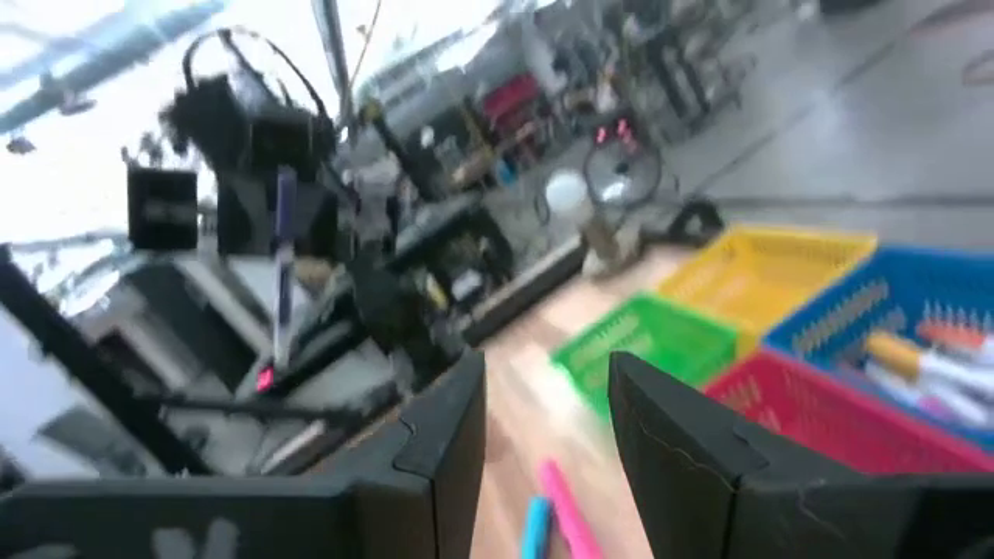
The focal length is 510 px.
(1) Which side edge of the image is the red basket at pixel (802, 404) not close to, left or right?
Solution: left
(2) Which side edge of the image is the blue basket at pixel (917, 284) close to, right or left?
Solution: right
